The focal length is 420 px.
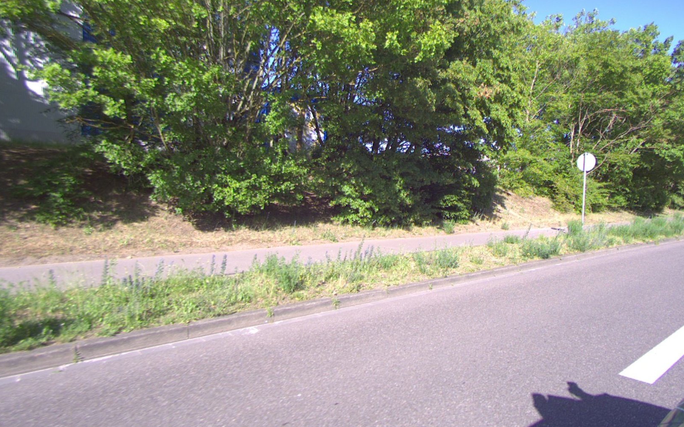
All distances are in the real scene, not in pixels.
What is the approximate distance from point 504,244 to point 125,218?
906cm

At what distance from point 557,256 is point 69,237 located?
10838 millimetres

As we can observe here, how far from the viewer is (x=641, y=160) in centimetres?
2823

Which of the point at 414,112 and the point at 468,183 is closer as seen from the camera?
the point at 414,112

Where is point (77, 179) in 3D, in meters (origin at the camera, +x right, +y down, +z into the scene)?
(-6.64, -0.84, 10.68)

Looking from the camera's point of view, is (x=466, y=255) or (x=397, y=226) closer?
(x=466, y=255)

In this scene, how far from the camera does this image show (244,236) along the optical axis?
10.2 m

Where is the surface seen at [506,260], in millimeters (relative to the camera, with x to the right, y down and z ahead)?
(3566, 970, 9067)

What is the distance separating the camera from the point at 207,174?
11.1m

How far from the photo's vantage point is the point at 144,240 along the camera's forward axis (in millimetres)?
9018

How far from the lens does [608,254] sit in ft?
37.7

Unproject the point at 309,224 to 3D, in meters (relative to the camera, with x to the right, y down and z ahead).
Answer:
(-0.95, 0.31, 12.32)

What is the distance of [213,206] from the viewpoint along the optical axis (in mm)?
10283

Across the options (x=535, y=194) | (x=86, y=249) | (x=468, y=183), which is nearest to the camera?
(x=86, y=249)

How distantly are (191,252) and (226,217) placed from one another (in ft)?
8.53

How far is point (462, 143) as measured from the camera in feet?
50.9

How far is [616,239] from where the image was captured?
12.9 metres

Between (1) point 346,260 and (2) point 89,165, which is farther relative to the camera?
(2) point 89,165

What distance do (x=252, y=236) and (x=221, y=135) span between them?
118 inches

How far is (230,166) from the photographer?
9876mm

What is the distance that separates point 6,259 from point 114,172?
15.3ft

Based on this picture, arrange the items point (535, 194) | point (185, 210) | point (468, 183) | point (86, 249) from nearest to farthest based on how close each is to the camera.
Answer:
1. point (86, 249)
2. point (185, 210)
3. point (468, 183)
4. point (535, 194)

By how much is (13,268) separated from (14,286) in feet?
4.84
